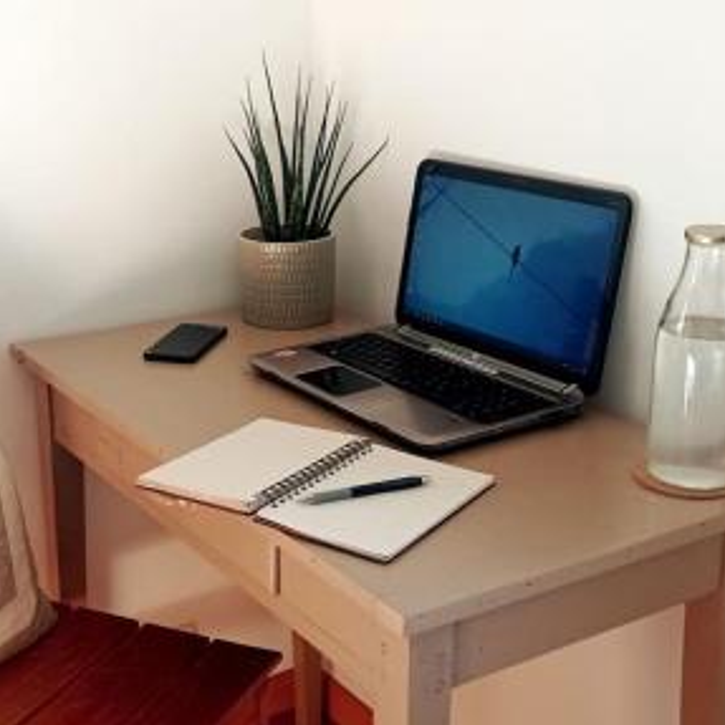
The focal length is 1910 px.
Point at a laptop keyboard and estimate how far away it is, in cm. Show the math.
Location: (433, 377)
Edges: (317, 344), (544, 407)
Size in pixels = √((544 - 317)² + (407 - 344)²) = 236 px
Actual size ≈ 28.2 cm
Depth = focal length · actual size / size in pixels = 1910 · 28.2 / 236 = 228.2 cm
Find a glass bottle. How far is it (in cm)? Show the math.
Location: (701, 367)
Edges: (688, 488), (713, 226)
Size in pixels = √((713 - 688)² + (488 - 226)²) = 263 px
Actual size ≈ 27.2 cm
Depth = focal length · actual size / size in pixels = 1910 · 27.2 / 263 = 197.5 cm
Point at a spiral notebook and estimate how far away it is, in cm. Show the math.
Location: (311, 468)
Edges: (140, 476), (483, 491)
Size in pixels = √((483 - 140)² + (491 - 476)²) = 343 px
Actual size ≈ 36.5 cm
Depth = focal length · actual size / size in pixels = 1910 · 36.5 / 343 = 203.3 cm
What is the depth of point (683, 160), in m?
2.051
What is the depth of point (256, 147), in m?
2.583
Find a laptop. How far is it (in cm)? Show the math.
Location: (478, 311)
Edges: (347, 413), (625, 195)
Size in pixels = √((625 - 347)² + (413 - 195)²) = 353 px
Actual size ≈ 42.0 cm
Depth = focal length · actual size / size in pixels = 1910 · 42.0 / 353 = 227.3 cm
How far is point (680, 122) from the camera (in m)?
2.045
